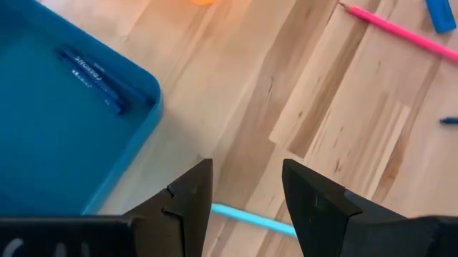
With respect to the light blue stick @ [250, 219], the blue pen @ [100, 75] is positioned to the left in the frame.
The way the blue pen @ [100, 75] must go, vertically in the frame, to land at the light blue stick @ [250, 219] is down.
